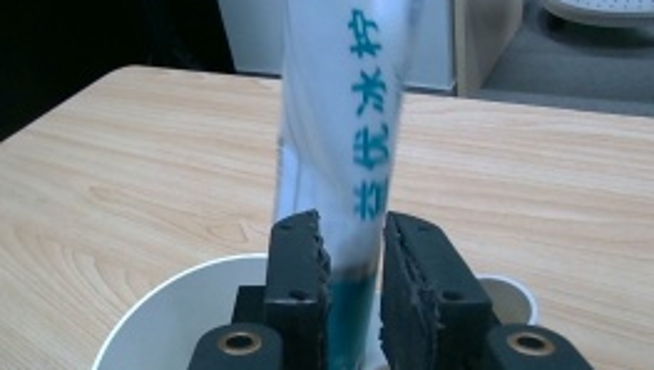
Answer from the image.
1. Is pixel (254, 346) further back in the scene than pixel (192, 180)? Answer yes or no.
no
2. Report the depth value at pixel (103, 207). Measure in inches. Just the number.
14.9
3. I want to know how far pixel (182, 202) is from the camera. Measure in inches. Just the number.
14.4
4. From the camera's point of view, which is nearer: pixel (98, 274) or pixel (461, 75)?
pixel (98, 274)
5. Let me know the depth of pixel (185, 117). Measure in inches. Just the number.
18.4
